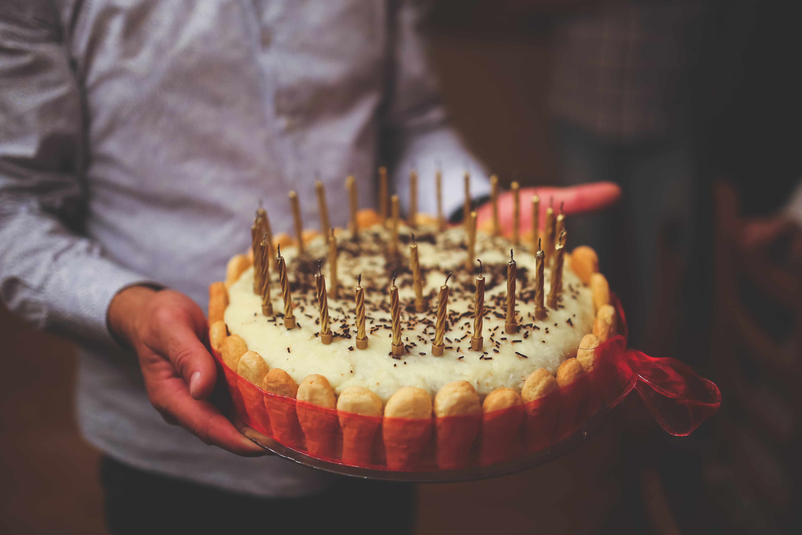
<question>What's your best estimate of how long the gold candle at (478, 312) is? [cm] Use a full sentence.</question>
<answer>Tip to tip, the gold candle at (478, 312) measures about 6 cm.</answer>
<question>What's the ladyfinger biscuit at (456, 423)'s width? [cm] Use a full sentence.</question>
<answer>The true width of the ladyfinger biscuit at (456, 423) is 3 cm.</answer>
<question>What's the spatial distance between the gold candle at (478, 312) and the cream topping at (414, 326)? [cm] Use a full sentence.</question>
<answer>As the crow flies, the gold candle at (478, 312) to the cream topping at (414, 326) is 6 cm.</answer>
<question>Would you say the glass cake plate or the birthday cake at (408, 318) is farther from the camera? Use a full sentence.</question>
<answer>Measured from the camera, the farther of the glass cake plate and the birthday cake at (408, 318) is the birthday cake.</answer>
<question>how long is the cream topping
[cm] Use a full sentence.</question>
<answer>Measured end to end, the cream topping is approximately 26 cm.</answer>
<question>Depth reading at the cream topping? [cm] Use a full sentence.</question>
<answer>The camera is separated from the cream topping by 57 cm.</answer>
